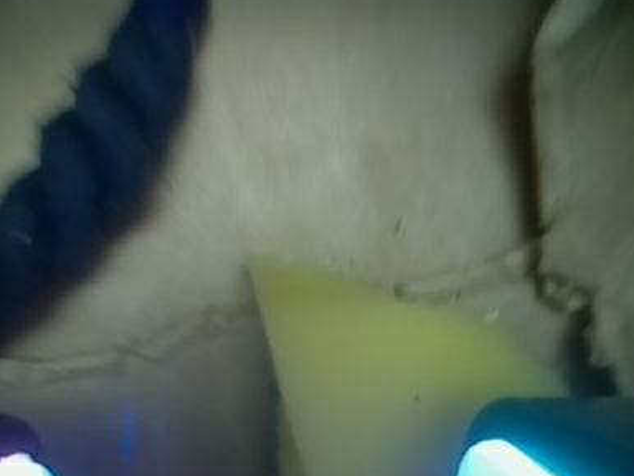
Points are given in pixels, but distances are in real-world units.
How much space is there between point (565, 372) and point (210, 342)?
2.55 inches

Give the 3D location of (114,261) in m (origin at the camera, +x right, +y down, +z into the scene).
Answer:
(-0.034, 0.004, 0.089)

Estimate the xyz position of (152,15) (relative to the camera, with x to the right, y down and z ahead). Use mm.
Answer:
(-25, -35, 83)

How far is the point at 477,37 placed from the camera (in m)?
0.104

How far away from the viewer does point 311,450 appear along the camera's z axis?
89mm

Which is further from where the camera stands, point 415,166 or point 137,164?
point 415,166

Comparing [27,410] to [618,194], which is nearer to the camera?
[27,410]

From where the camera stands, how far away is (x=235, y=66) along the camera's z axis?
0.095 metres

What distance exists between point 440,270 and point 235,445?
47 mm

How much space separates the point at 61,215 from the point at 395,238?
0.184 feet

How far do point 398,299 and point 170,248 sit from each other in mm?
41

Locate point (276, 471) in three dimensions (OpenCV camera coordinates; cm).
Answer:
(-0.7, 4.0, 9.2)

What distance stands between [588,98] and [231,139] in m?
0.064

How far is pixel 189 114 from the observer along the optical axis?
0.093 m

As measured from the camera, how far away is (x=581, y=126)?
0.102m

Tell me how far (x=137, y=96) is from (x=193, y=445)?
5.8 centimetres

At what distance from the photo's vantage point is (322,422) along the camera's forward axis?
90 mm

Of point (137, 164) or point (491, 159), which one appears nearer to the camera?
point (137, 164)

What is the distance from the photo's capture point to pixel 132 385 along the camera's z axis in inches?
3.48

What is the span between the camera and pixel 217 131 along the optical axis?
0.094m

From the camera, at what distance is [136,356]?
0.291 feet
